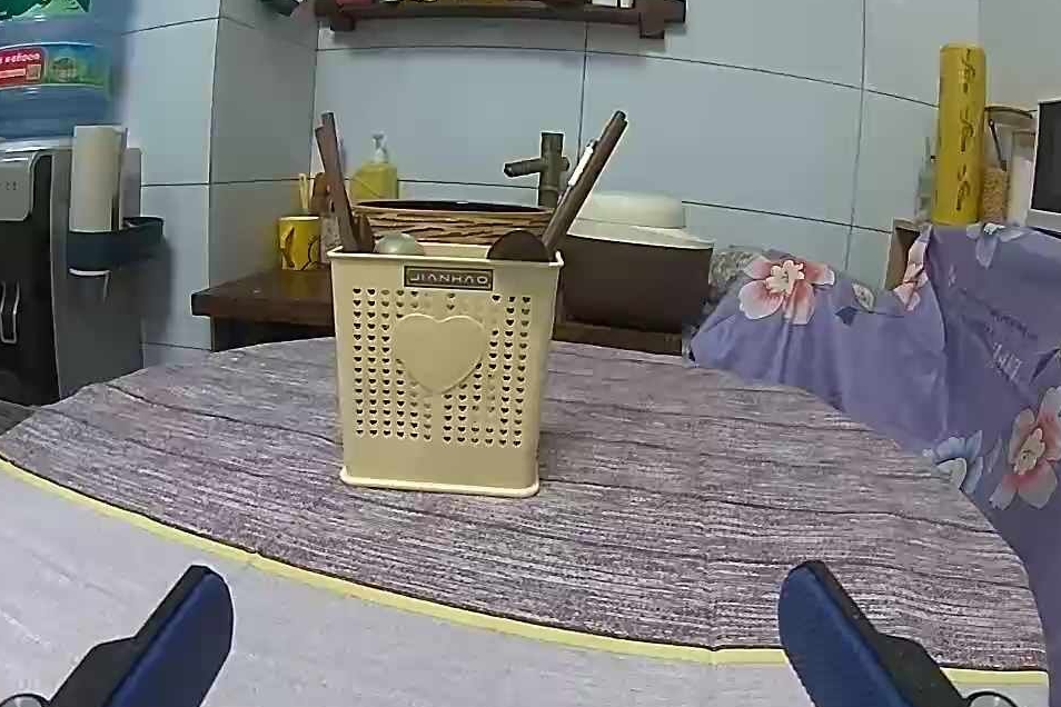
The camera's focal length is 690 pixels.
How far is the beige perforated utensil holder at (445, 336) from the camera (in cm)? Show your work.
True span ≈ 13.2 cm
Opposite edges: (337, 359), (545, 374)
Apparent span = √((545 - 337)² + (374 - 359)²) = 209 px
Depth = focal length × true span / apparent span = 690 × 13.2 / 209 = 43.6 cm
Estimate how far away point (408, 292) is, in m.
0.408
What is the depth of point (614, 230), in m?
0.914
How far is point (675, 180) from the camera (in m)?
1.350
